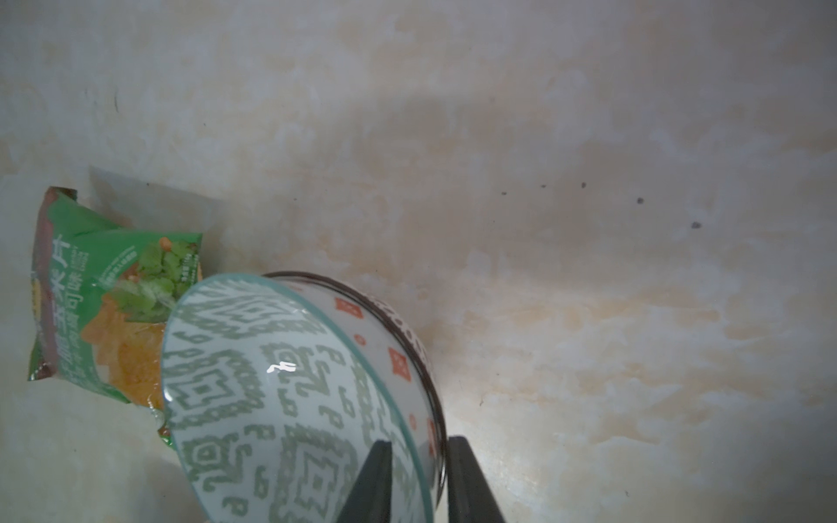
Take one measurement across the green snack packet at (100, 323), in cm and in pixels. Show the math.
Physical size ≈ 9.1 cm
Opposite edges: (86, 388), (123, 228)
Size in the image = √((123 − 86)² + (388 − 228)²) = 164 px
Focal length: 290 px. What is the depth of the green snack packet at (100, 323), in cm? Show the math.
Depth = focal length × physical size / size in the image = 290 × 9.1 / 164 = 16.1 cm
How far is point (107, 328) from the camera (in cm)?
15.4
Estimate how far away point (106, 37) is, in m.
0.194
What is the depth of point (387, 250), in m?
0.157
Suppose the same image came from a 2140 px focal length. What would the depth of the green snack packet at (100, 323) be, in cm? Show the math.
Depth = focal length × physical size / size in the image = 2140 × 9.1 / 164 = 118.7 cm
